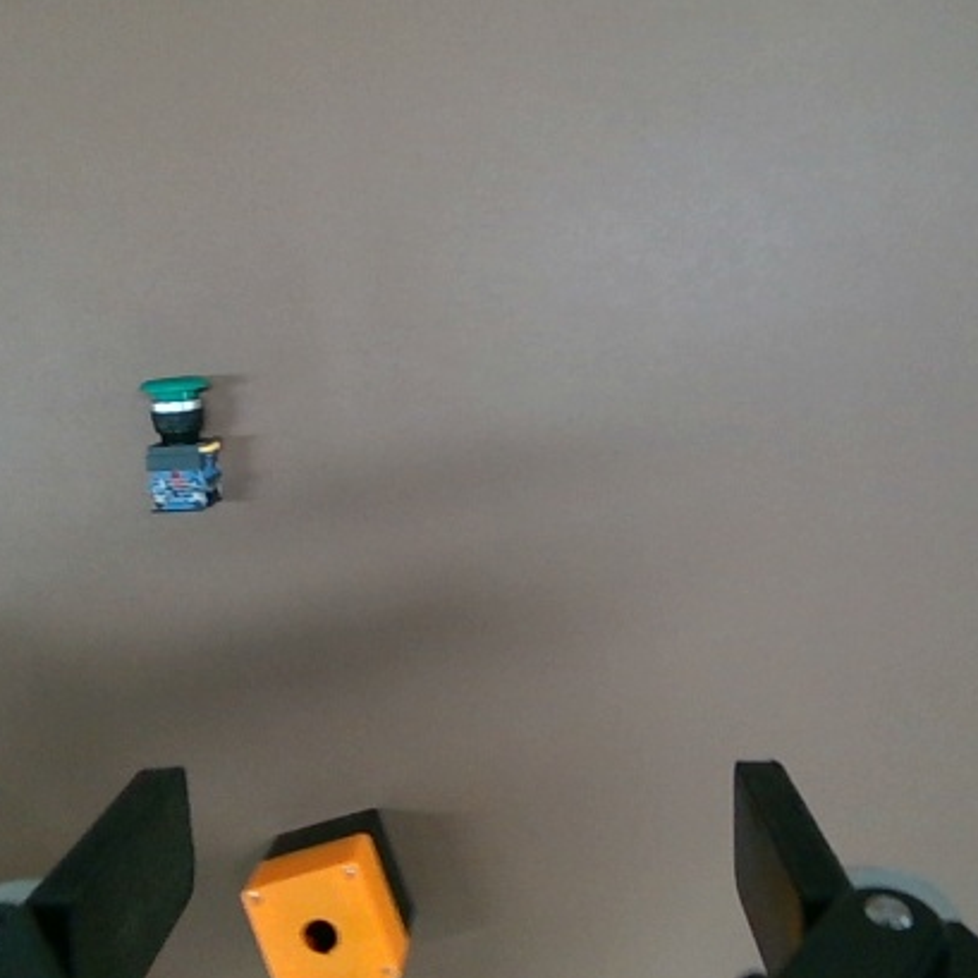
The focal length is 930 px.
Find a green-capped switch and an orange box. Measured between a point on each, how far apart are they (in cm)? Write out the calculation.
Green-capped switch: pixel (180, 443), depth ≈ 54.7 cm
Orange box: pixel (328, 912), depth ≈ 53.1 cm
Gap in the image plane ≈ 28.5 cm
Depth gap = 54.7 - 53.1 = 1.6 cm
Distance = √(gap in the image plane² + depth gap²) = √(28.5² + 1.6²) = 28.5 cm
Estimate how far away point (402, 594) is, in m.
0.575
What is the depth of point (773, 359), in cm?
54.9
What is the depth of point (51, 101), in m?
0.548
